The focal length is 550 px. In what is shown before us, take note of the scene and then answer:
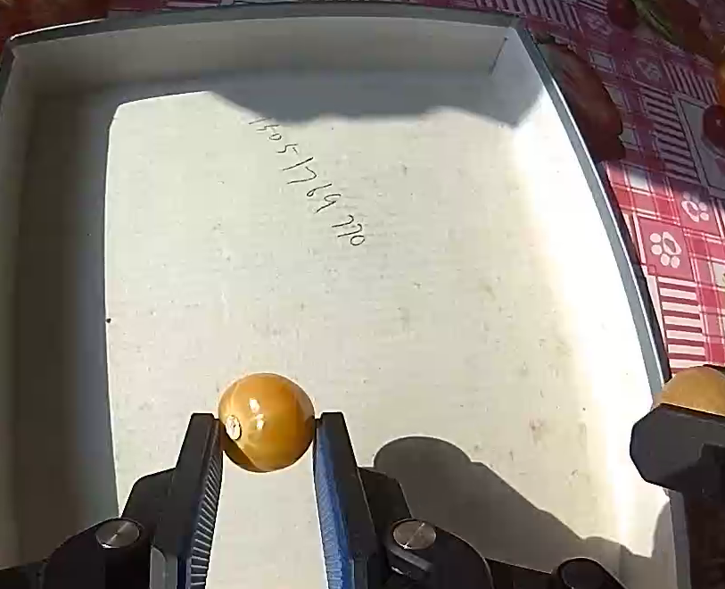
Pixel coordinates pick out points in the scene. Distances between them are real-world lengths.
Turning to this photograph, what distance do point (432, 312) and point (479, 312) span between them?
18mm

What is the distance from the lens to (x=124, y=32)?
17.3 centimetres

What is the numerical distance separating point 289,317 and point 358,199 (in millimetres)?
51

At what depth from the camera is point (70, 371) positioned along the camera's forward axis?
0.509 ft

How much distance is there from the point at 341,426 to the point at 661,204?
8.11 inches

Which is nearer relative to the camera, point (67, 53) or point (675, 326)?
point (67, 53)

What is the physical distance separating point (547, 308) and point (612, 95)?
141 millimetres

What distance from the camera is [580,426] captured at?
0.18 metres

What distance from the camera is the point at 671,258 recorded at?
0.23 m

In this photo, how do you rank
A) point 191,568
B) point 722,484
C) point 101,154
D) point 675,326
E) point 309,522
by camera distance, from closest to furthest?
point 191,568
point 722,484
point 309,522
point 101,154
point 675,326

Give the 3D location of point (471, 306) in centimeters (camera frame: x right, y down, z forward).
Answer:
(3.8, 0.4, 19.1)

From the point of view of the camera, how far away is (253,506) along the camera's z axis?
153 mm

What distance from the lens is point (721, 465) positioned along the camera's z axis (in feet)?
0.31

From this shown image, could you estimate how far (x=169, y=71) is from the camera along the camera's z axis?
0.647ft

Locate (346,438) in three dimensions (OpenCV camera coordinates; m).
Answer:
(-0.003, 0.029, 0.109)

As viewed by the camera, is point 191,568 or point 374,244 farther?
point 374,244

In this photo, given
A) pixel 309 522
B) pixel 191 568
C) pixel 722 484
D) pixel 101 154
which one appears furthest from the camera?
pixel 101 154

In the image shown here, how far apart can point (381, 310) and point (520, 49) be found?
127 millimetres

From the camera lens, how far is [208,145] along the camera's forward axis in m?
0.19

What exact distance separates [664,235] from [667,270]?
1.9 cm

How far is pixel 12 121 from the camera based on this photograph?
158 mm

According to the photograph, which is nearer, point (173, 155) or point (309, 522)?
point (309, 522)

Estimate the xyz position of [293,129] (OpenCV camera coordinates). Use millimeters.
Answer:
(-25, -63, 203)
